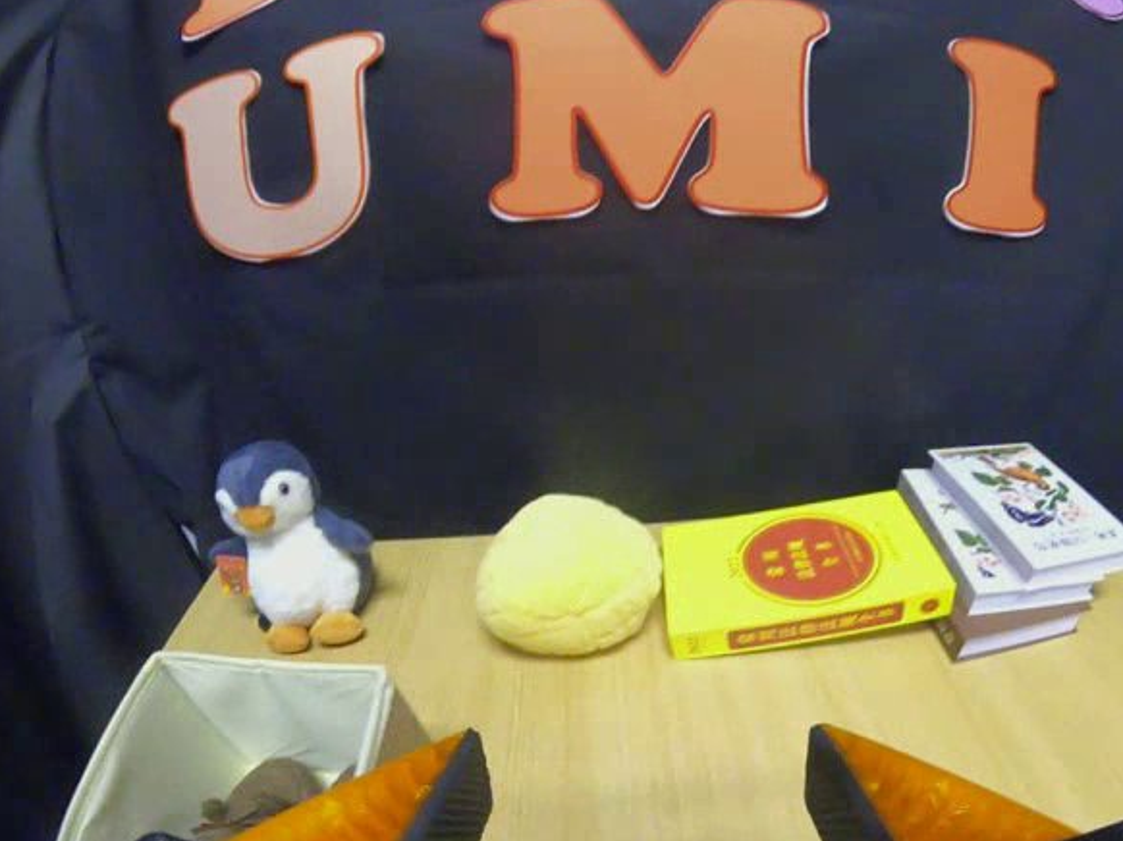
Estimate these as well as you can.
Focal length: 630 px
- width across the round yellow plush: 15 cm
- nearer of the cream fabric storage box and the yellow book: the cream fabric storage box
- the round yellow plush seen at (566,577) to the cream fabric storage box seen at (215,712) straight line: 31 cm
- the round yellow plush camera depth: 51 cm
